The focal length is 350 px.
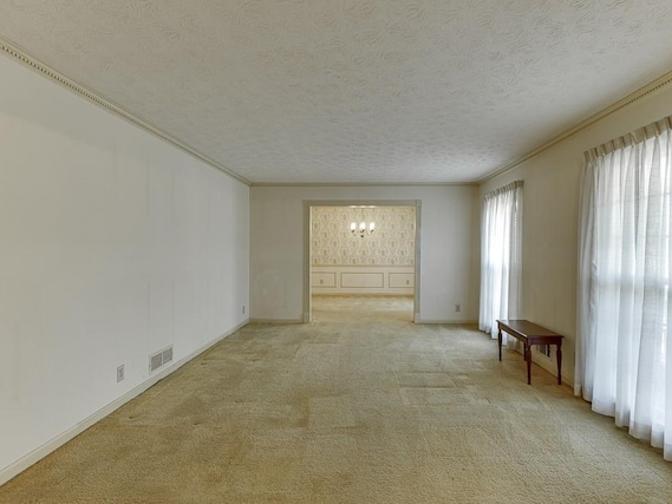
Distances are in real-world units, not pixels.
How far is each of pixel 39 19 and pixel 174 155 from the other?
2.19m

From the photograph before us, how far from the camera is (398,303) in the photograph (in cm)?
899

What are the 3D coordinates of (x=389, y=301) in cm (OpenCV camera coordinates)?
(144, 133, 941)

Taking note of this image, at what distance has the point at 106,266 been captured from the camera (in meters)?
3.02

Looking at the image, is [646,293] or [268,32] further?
[646,293]

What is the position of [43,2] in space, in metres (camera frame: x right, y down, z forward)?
(-1.43, -1.22, 1.80)

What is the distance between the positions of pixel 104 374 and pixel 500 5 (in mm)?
3727

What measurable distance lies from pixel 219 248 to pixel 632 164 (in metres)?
4.94

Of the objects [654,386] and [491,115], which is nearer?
[654,386]

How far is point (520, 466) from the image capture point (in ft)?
7.28

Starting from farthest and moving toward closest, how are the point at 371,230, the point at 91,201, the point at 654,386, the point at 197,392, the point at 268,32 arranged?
1. the point at 371,230
2. the point at 197,392
3. the point at 91,201
4. the point at 654,386
5. the point at 268,32

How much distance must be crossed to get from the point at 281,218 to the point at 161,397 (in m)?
3.96

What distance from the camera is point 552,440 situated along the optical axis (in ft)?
8.24

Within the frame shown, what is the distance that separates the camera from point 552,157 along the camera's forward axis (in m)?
3.90

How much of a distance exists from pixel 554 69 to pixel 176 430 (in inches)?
147

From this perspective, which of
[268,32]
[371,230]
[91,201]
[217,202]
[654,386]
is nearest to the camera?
[268,32]

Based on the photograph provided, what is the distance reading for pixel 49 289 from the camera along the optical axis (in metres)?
2.48

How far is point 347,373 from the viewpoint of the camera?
397cm

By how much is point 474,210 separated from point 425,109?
12.9 ft

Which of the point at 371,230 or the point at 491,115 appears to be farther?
the point at 371,230

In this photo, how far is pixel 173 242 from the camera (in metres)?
4.07

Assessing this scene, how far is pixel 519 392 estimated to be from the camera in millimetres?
3375

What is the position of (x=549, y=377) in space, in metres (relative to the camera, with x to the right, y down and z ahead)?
(2.37, 1.38, 3.79)
